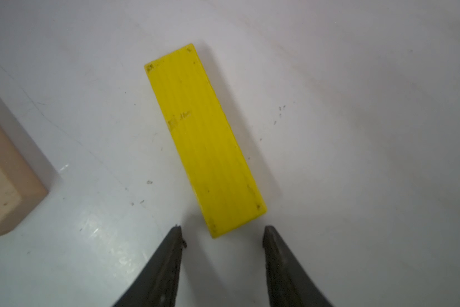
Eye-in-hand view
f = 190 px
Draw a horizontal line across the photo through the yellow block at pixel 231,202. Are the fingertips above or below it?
Below.
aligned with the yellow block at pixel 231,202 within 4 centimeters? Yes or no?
Yes.
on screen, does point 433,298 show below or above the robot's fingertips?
Below.
